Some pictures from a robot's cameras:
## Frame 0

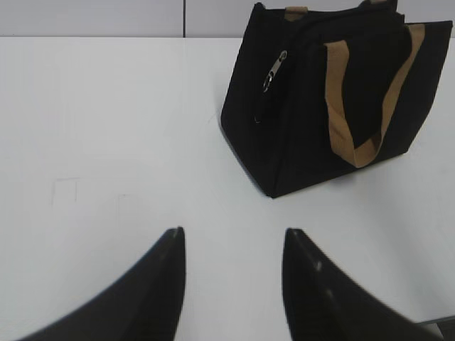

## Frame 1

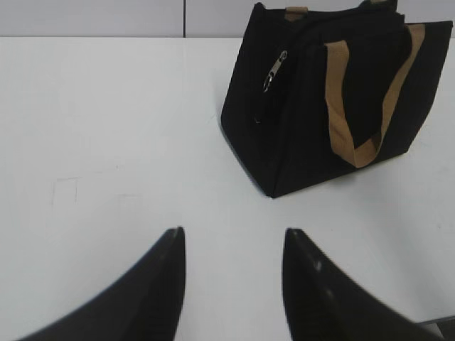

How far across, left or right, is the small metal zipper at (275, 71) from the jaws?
right: 42 mm
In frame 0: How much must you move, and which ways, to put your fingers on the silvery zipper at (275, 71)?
right: 42 mm / up: 34 mm / forward: 254 mm
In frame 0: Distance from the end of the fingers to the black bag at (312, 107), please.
247 mm
